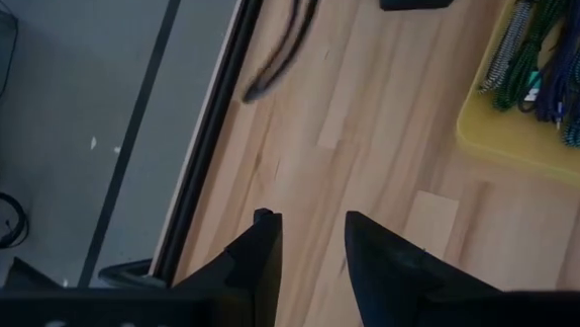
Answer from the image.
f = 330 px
What's the range from the camera to the surface at (207, 174)? Give it in cm. Number only.
Answer:
42.9
Depth estimate for the surface at (226, 110), please. Give it in cm. Number only.
Answer:
43.2
Let me know the depth of the surface at (242, 53). Give it in cm. Number only.
Answer:
43.5
Camera-to-surface at (112, 258) range? Give it in cm. Number only.
Answer:
150.6
From this vantage point, how far off is the surface at (159, 282)? Give it in cm. Number only.
Answer:
39.9
Depth estimate for the surface at (370, 245), please. Give it in cm. Number only.
Answer:
8.1
